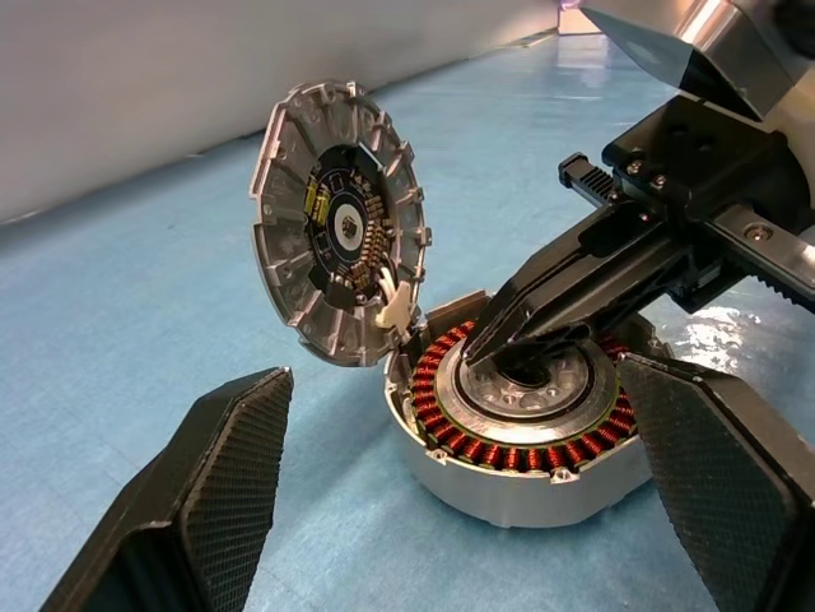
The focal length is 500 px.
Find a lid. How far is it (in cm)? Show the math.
Position in the image: (340, 232)
Edges: (325, 82), (356, 365)
Apparent size = √((356 − 325)² + (365 − 82)²) = 285 px
True size ≈ 8.7 cm
Depth = focal length × true size ÷ apparent size = 500 × 8.7 ÷ 285 = 15.3 cm
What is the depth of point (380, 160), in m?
0.179
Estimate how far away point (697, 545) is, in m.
0.079
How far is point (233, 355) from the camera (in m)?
0.251
